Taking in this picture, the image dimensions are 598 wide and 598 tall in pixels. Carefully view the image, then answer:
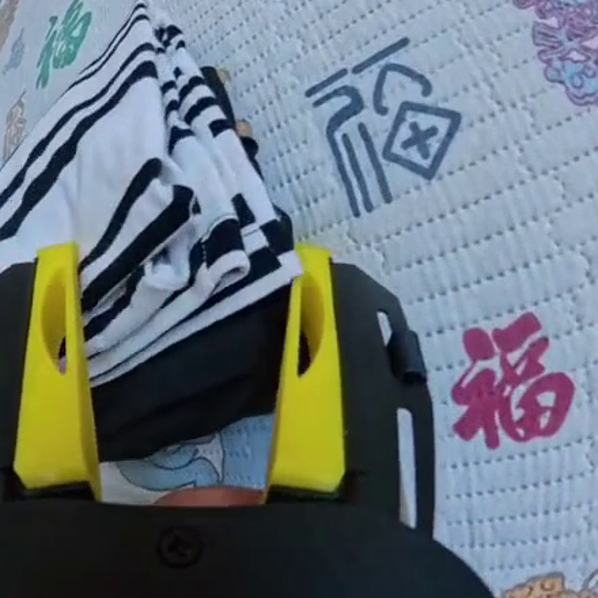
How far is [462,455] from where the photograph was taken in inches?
5.65

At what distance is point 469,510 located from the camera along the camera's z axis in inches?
5.56

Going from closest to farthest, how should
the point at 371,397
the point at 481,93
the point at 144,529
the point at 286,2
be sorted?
1. the point at 144,529
2. the point at 371,397
3. the point at 481,93
4. the point at 286,2

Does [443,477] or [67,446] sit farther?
[443,477]

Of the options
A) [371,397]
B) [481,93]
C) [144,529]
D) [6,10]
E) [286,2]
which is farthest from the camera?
[6,10]

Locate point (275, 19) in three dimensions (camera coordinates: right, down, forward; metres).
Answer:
(-0.004, -0.145, 0.169)

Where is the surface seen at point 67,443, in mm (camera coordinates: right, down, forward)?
(-40, 28, 58)

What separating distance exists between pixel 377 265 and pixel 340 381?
0.276ft

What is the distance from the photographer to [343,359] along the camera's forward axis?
0.086 metres

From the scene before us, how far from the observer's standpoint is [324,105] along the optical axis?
0.162 meters

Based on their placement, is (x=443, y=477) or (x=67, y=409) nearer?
(x=67, y=409)

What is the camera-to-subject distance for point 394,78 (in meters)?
0.147

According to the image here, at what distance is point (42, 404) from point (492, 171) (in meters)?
0.159

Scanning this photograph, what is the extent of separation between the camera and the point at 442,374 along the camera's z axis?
147 mm

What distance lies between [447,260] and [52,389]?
0.137 meters

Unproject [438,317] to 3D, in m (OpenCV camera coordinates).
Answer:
(0.054, 0.008, 0.147)

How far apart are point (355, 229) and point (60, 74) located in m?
0.314

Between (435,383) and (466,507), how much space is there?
0.178 feet

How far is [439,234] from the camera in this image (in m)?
0.146

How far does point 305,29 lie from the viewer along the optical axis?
16.3cm

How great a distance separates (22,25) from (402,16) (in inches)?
20.37

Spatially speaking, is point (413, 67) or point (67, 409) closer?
point (67, 409)

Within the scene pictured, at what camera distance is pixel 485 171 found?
0.446 feet
